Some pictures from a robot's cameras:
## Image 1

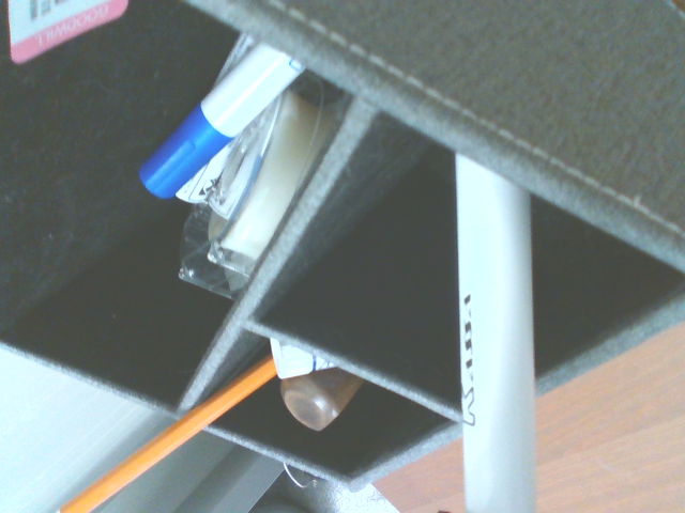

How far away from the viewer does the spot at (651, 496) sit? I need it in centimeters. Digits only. 26.1
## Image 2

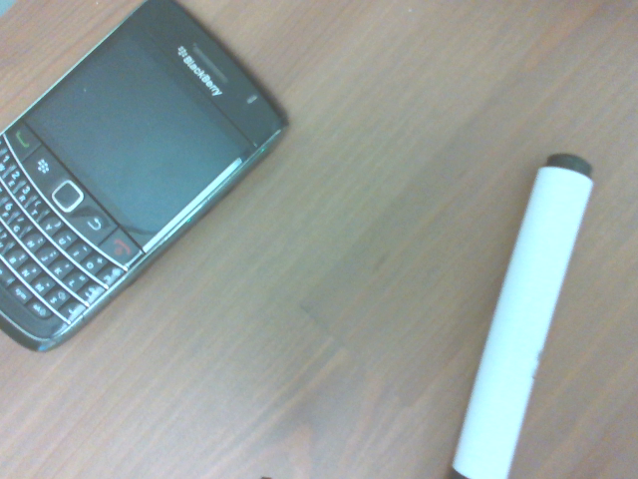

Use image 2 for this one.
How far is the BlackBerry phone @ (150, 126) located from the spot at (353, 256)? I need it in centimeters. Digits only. 8.5
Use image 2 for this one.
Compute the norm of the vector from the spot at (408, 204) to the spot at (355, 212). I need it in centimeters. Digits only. 1.9
